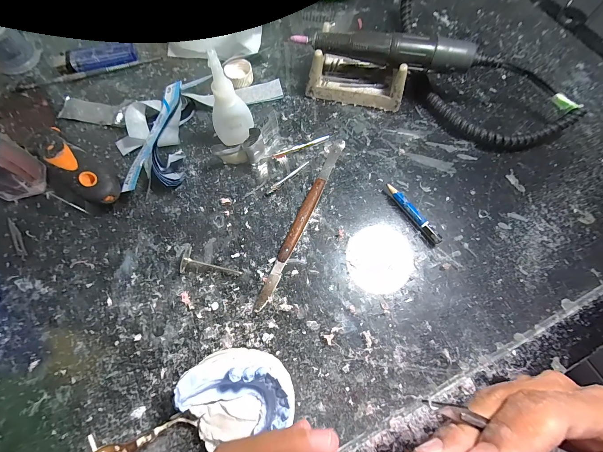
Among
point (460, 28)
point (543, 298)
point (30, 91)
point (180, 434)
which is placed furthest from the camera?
point (460, 28)

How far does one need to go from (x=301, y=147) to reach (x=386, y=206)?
10.0cm

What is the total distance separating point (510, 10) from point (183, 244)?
1.592ft

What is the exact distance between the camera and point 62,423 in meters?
0.185

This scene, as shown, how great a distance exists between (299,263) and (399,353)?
10.1 cm

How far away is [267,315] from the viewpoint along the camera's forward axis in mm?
211

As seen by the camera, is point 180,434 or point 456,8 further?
point 456,8

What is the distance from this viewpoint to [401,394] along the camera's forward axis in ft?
0.632

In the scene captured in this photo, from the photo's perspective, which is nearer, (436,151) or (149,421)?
(149,421)

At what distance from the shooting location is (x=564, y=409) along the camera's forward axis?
10.4 cm

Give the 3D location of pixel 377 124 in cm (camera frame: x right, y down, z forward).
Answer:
(7.9, -10.5, 28.1)

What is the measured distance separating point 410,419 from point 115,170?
12.67 inches

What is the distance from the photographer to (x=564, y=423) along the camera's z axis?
10.1 centimetres

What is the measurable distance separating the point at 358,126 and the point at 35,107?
1.071ft

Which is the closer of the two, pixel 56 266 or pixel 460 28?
pixel 56 266

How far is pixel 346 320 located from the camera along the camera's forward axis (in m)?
0.210

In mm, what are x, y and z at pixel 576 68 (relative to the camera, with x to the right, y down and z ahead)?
(315, -181, 311)

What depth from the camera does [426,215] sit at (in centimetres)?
24.3

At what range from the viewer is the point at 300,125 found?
10.96 inches

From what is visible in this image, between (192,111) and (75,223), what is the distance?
0.490 ft

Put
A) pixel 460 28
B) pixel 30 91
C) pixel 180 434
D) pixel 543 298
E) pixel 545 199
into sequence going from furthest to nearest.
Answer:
pixel 460 28
pixel 30 91
pixel 545 199
pixel 543 298
pixel 180 434

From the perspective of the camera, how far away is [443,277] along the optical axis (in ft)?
0.727

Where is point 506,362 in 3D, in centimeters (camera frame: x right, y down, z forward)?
(15.4, 10.2, 20.3)
